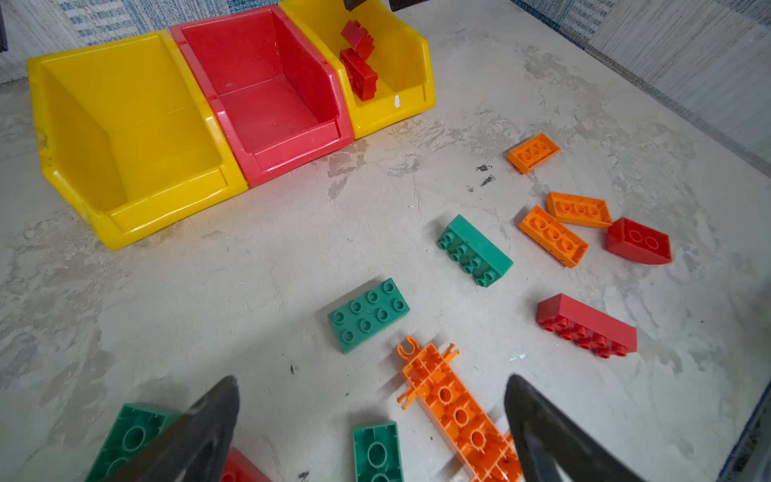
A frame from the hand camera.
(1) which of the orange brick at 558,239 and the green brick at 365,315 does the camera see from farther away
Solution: The orange brick
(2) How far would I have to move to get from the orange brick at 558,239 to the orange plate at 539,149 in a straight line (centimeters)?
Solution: Approximately 12.0 cm
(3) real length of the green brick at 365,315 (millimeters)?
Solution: Approximately 63 mm
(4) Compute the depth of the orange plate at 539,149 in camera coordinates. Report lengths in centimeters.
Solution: Approximately 34.1 cm
